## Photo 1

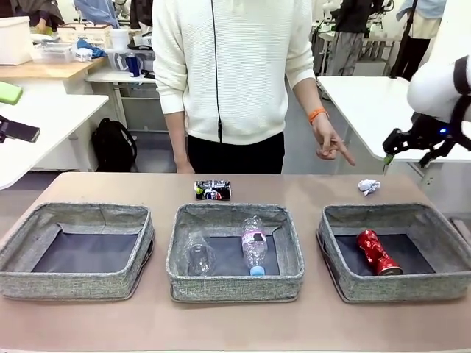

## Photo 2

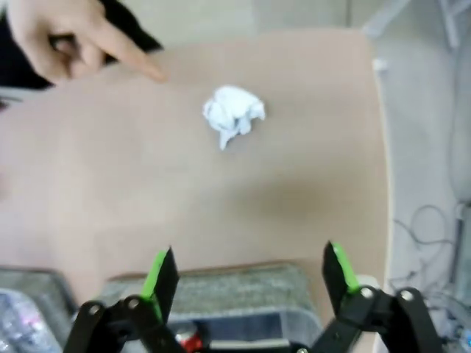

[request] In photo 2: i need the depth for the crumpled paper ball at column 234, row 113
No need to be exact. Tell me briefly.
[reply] I'd say 26cm.
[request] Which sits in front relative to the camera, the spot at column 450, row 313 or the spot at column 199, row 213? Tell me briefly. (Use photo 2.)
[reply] The spot at column 199, row 213 is the nearer one.
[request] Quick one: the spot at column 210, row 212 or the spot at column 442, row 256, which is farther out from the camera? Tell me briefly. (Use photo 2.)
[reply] The spot at column 442, row 256 is the more distant one.
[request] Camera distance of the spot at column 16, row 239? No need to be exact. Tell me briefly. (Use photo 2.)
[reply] It's 35cm away.
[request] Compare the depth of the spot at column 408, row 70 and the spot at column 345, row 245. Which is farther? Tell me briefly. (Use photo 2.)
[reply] The spot at column 408, row 70.
